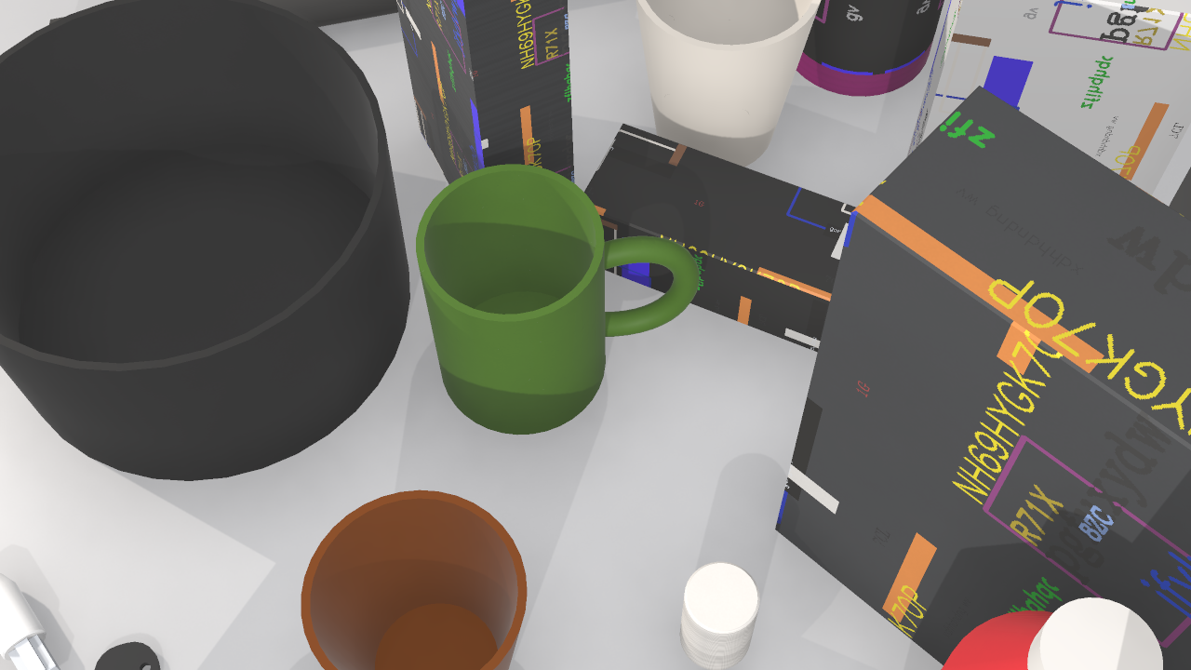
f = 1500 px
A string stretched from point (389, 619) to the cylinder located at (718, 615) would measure 5 in.
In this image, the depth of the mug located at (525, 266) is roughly 24 in.
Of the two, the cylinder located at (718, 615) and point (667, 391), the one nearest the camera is the cylinder located at (718, 615).
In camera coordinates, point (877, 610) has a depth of 22 in.
